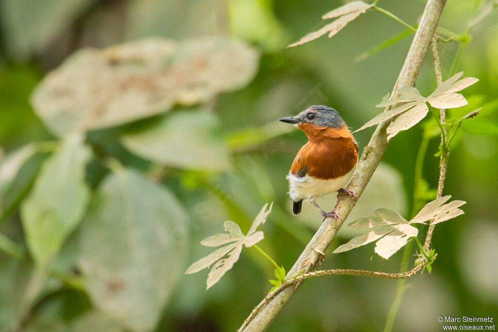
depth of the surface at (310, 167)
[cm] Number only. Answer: 48.1
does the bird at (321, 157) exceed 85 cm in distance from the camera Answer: Nope
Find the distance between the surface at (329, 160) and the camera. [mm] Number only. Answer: 476
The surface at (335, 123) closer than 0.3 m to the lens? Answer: Nope
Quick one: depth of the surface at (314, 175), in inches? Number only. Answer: 18.8
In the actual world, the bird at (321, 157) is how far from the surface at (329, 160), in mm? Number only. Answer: 7
